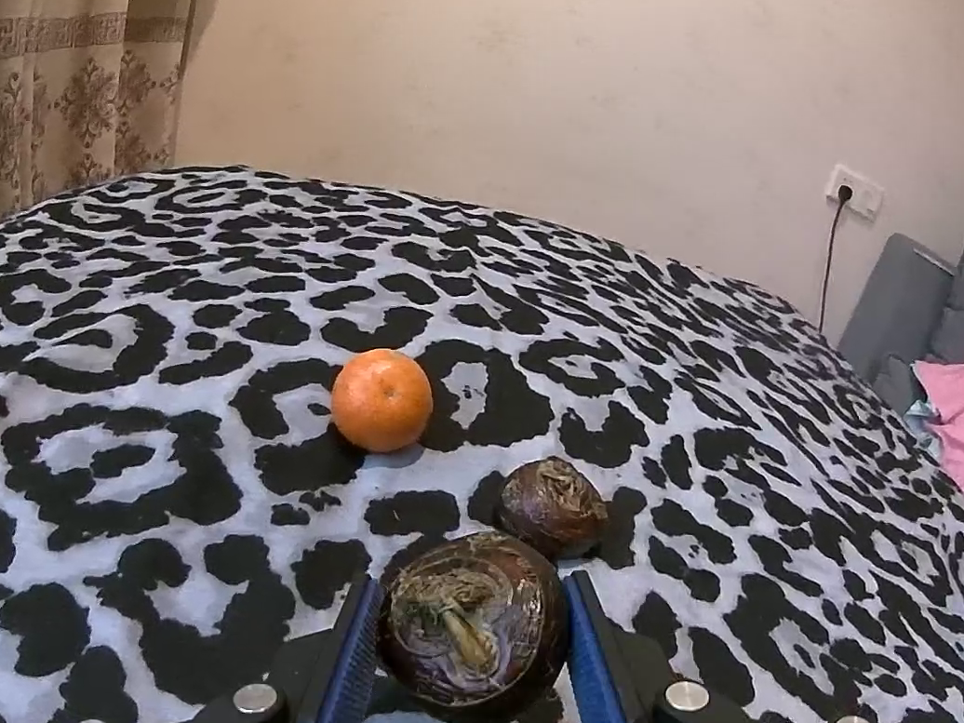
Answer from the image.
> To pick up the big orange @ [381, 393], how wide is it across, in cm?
3.9 cm.
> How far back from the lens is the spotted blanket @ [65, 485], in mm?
166 mm.
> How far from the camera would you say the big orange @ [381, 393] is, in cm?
21.1 cm.
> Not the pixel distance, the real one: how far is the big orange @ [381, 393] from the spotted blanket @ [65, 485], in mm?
124 mm.
